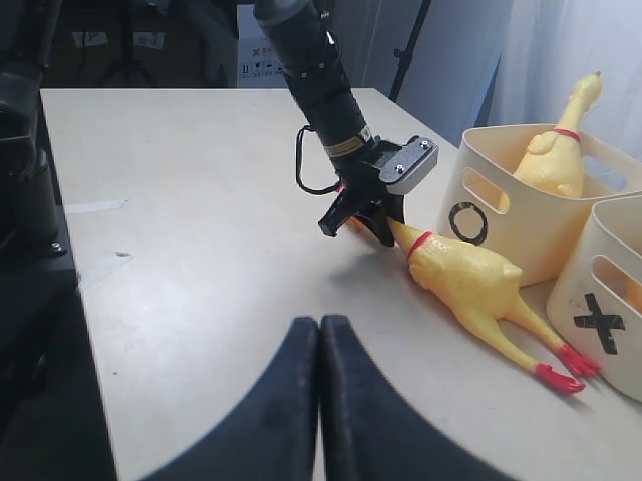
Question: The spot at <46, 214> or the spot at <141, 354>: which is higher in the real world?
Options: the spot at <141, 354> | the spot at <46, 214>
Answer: the spot at <46, 214>

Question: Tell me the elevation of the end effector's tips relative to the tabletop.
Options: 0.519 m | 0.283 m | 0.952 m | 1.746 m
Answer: 0.283 m

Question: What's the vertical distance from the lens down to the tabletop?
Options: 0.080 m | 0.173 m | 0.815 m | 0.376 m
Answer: 0.376 m

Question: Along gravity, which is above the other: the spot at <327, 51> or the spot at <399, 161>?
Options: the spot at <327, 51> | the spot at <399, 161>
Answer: the spot at <327, 51>

